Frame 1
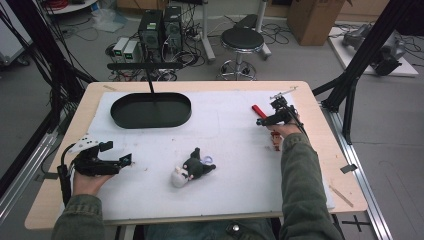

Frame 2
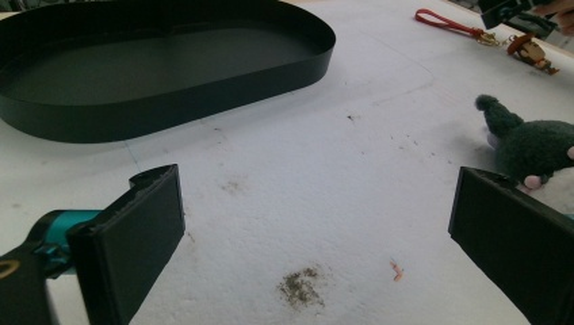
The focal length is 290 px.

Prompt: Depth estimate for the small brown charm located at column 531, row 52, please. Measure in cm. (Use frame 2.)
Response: 44.7cm

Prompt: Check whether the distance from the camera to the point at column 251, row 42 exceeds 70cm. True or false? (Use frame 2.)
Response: false

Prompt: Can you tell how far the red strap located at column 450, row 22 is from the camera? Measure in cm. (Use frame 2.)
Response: 51.3cm

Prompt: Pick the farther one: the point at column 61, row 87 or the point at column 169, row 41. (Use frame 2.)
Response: the point at column 169, row 41

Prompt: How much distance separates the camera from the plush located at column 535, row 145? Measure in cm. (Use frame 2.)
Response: 19.4cm

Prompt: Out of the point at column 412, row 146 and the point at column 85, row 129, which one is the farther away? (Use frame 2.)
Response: the point at column 412, row 146

